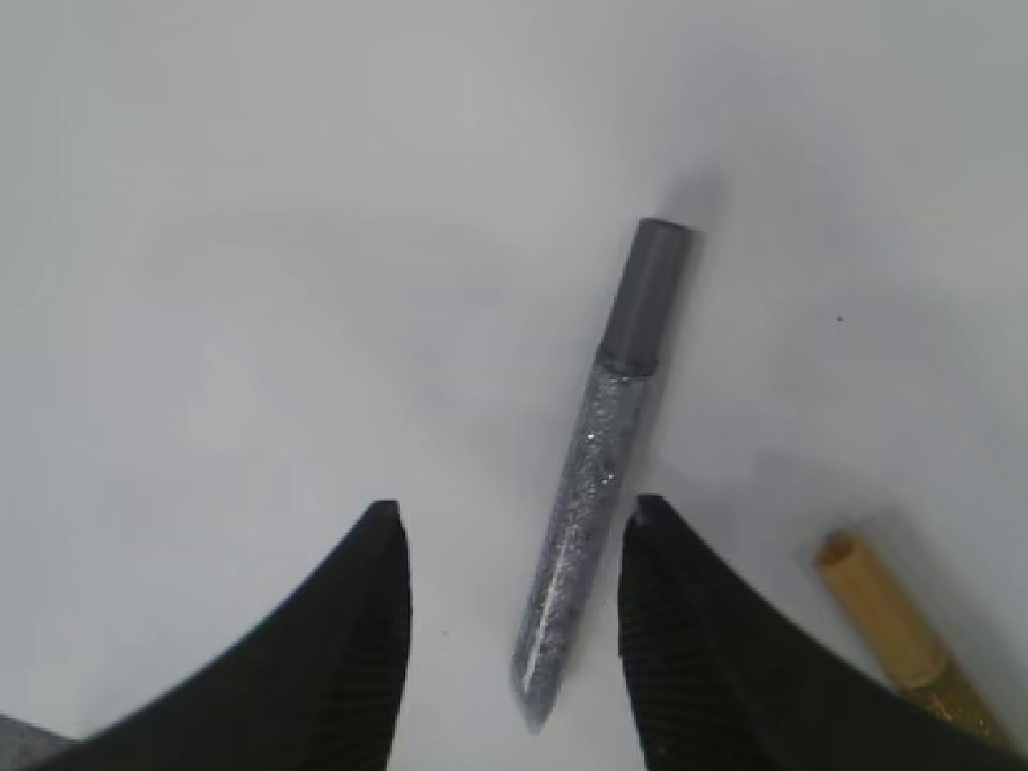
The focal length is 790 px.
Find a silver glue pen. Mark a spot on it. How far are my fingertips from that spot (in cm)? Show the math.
Where the fingertips would meet: pixel (510, 520), depth ≈ 12.1 cm
Silver glue pen: pixel (622, 373), depth ≈ 16.2 cm
Forward = object depth - fingertip depth = 16.2 - 12.1 = 4.1 cm
Right of the fingertips ≈ 2.3 cm
Down from the fingertips ≈ -2.2 cm
Distance = √(forward² + right² + down²) = √(4.1² + 2.3² + (-2.2)²) = 5.2 cm
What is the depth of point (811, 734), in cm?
6.4
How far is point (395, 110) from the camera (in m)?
0.172
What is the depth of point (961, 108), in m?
0.144
